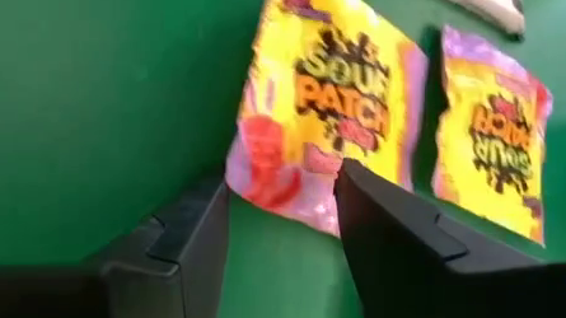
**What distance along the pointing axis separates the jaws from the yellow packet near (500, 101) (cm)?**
6.1 cm

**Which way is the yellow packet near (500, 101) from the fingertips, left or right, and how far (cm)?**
right 9.2 cm

